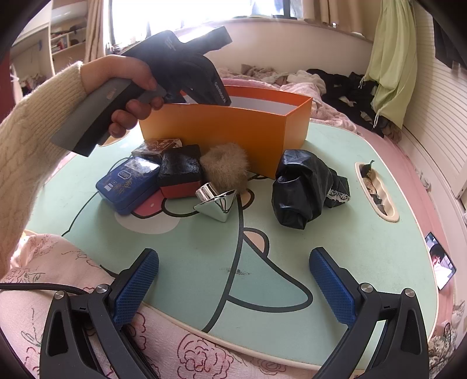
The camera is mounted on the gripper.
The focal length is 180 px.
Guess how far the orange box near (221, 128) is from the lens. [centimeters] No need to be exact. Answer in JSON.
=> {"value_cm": 17}
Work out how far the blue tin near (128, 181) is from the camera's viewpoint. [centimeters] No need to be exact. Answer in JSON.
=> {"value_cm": 15}
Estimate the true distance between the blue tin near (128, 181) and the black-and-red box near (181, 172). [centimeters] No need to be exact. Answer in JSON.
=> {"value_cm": 6}
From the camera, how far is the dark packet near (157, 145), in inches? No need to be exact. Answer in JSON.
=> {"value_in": 8}
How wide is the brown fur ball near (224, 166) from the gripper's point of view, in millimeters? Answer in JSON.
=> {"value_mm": 39}
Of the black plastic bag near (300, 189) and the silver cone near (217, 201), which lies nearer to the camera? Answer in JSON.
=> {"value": "black plastic bag"}
